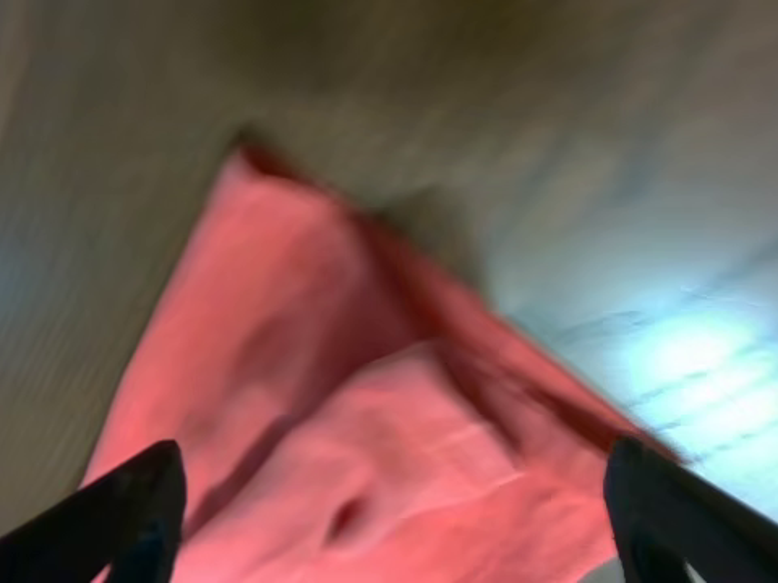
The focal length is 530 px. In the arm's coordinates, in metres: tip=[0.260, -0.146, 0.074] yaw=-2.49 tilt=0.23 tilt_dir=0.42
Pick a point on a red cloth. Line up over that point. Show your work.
Red cloth: pixel (389, 436)
Spot straight below the gripper: (451, 300)
Error right in the image ≈ -0.019 m
Error up in the image ≈ -0.052 m
Image right, in the arm's axes = (cos(yaw), sin(yaw)) = (cos(-2.49), sin(-2.49)) = (-0.795, -0.606)
Image up, in the arm's axes = (-sin(yaw), cos(yaw)) = (0.606, -0.795)
Move = error right × image right + error up × image up = -0.019 × (-0.795, -0.606) + (-0.052) × (0.606, -0.795) = (-0.016, 0.053) m
Goal = tip + move = (0.260, -0.146) + (-0.016, 0.053) = (0.244, -0.093) m
Distance to move = √((-0.016)² + 0.053²) = 0.055 m
Lined up to begin with (within 0.02 m)? 0.055 ≥ 0.02, so no
